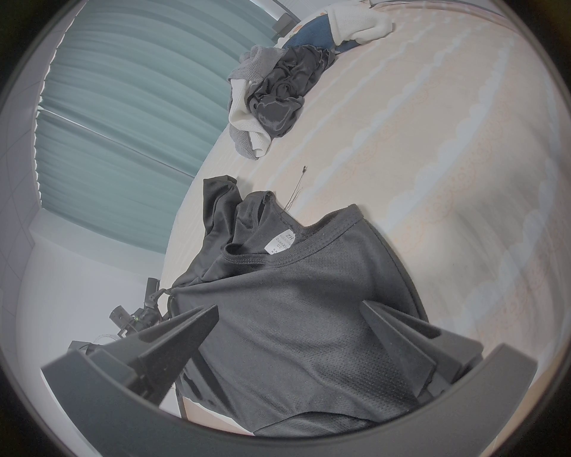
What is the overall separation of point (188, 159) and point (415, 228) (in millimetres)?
1834

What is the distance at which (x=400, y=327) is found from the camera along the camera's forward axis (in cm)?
5.2

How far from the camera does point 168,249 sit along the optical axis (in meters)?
1.023

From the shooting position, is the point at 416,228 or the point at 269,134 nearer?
the point at 416,228

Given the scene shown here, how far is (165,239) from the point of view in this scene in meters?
2.035

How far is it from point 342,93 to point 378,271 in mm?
239

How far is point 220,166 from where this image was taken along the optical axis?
509 mm

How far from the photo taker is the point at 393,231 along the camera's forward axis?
0.295ft

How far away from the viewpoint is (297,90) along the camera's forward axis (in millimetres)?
242

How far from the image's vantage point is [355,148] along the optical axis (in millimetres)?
131

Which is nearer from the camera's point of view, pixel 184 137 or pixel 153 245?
pixel 184 137

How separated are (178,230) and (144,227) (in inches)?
63.57

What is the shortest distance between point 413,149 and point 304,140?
14.0cm

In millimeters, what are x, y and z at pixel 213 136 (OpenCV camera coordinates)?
(-700, -904, 1282)

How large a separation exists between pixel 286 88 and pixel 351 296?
350mm

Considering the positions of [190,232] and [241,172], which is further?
[190,232]

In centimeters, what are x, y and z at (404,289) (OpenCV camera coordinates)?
(6.8, 3.5, 7.1)

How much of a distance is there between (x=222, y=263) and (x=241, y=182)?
18.2cm

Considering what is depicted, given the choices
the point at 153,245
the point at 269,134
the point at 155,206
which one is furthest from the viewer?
the point at 153,245

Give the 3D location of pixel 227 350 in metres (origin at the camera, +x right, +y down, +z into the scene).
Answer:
(-0.072, 0.152, 0.157)

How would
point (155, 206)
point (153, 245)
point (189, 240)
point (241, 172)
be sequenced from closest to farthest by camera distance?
point (241, 172) → point (189, 240) → point (155, 206) → point (153, 245)

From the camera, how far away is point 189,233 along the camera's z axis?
53.0 cm

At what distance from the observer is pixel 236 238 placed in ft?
0.677
